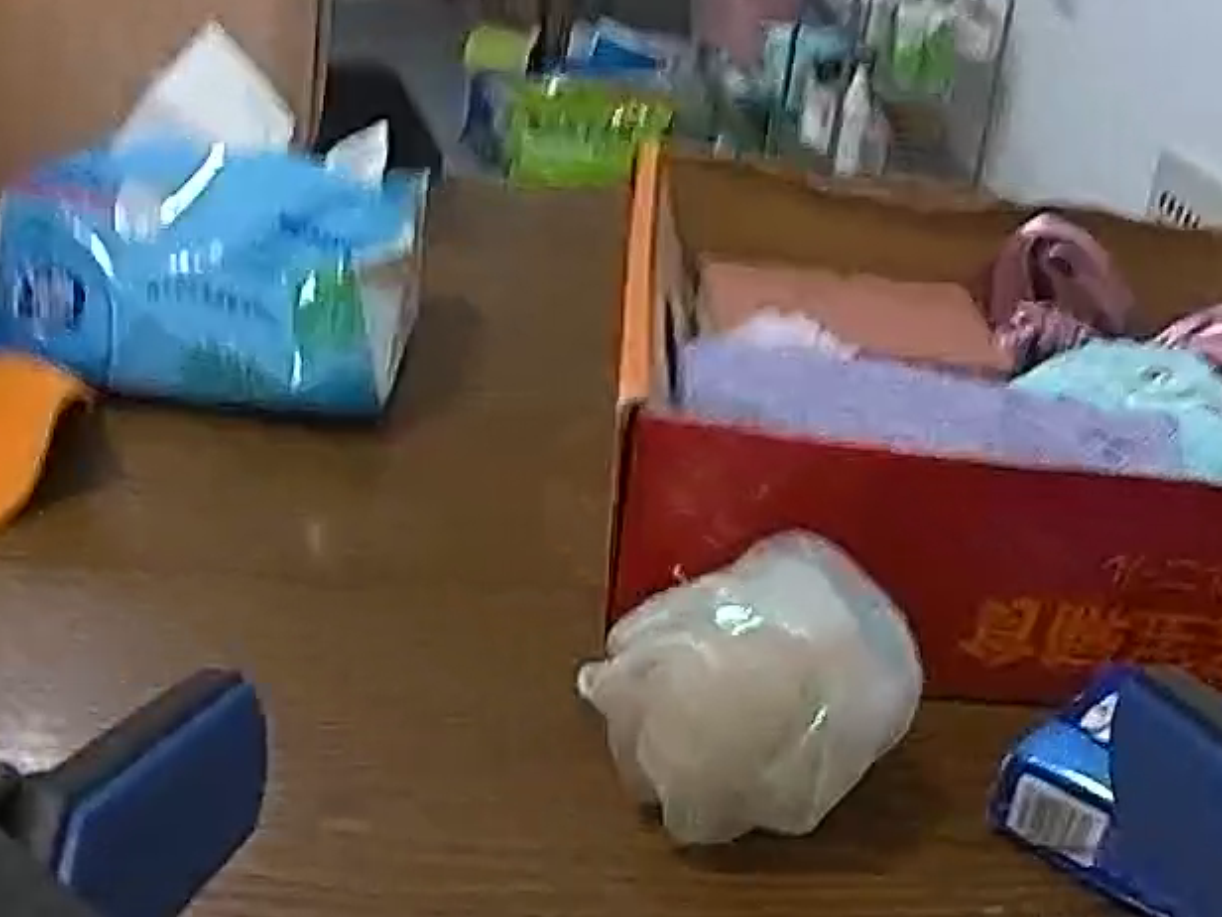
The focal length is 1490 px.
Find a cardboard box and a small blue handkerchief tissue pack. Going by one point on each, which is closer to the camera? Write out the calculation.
Cardboard box: pixel (1024, 580), depth ≈ 34.7 cm
Small blue handkerchief tissue pack: pixel (165, 266), depth ≈ 43.4 cm
Depths: 34.7 < 43.4
Closer: cardboard box
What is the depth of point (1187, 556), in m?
0.345
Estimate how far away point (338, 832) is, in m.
0.290
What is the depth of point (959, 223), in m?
0.549
